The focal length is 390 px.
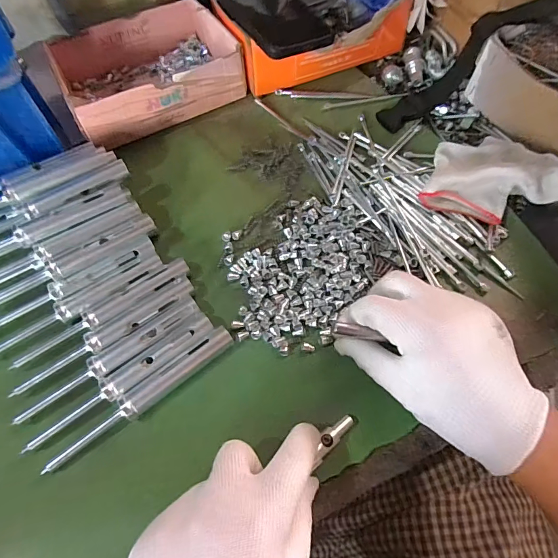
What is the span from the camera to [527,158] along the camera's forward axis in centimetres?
33.3

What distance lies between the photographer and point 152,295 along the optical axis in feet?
1.010

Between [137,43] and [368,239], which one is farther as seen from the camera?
[137,43]

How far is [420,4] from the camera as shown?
1.324 ft

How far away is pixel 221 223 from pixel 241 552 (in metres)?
0.253

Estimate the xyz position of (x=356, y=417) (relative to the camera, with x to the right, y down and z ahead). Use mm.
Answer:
(53, 95, 267)

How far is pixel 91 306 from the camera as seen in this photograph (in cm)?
30.0

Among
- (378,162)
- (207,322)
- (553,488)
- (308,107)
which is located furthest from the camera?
(308,107)

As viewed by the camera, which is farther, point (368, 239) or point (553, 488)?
point (368, 239)

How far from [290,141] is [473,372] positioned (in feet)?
0.903

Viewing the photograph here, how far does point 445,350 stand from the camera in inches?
8.67

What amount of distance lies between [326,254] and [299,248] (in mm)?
23

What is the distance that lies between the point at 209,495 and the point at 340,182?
0.897 ft

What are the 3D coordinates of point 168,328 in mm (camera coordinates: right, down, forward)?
(-83, 37, 289)

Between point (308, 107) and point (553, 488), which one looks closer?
point (553, 488)

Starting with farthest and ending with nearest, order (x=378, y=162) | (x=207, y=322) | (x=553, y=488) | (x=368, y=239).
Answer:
(x=378, y=162), (x=368, y=239), (x=207, y=322), (x=553, y=488)

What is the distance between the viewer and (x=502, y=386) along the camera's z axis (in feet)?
0.708

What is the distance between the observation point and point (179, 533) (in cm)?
18.1

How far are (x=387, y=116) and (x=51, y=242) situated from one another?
0.333m

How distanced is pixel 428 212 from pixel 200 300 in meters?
0.209

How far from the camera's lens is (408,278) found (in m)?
0.252

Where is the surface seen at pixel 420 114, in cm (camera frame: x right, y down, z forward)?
(14.0, -16.3, 38.4)

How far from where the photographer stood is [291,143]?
387 millimetres
